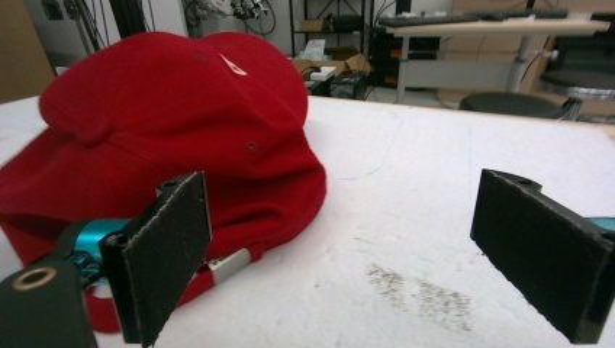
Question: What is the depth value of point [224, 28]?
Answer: 325.0 cm

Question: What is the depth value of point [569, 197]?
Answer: 22.3 cm

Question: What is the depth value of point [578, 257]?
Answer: 6.3 cm

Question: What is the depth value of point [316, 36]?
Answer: 329.4 cm

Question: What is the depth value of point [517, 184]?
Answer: 8.2 cm

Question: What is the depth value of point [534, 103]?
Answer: 106.2 cm

